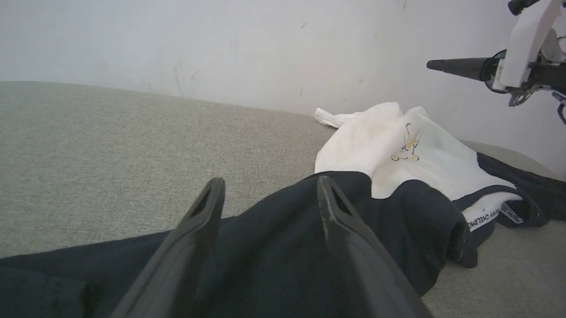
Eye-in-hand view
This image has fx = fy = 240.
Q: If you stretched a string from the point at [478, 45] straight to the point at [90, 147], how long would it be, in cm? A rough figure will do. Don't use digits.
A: Seventy centimetres.
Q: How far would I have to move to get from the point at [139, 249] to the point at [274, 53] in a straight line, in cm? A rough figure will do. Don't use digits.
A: Forty-two centimetres.
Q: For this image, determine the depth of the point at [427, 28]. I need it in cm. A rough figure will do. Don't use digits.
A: Forty-six centimetres.
